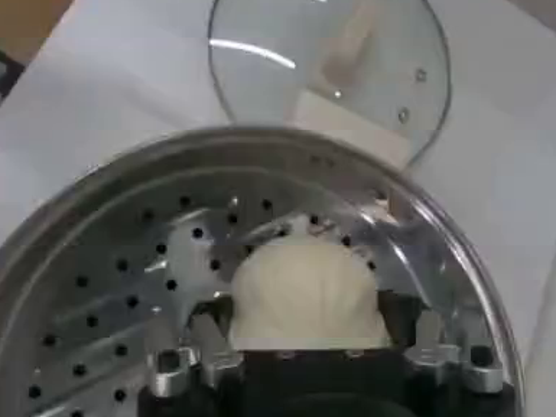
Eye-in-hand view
Measured in 3D, the distance from the point at [153, 375] to the point at [506, 9] is 635 mm.
The range from the camera to the point at [522, 199] is 541 mm.
Relative to the camera, the point at [153, 375] sits at a depth of 124 mm.
The straight-line distance between the point at [522, 199] and the point at [413, 127] is 160 mm.
The photo places the point at [361, 370] at a depth of 125 mm.
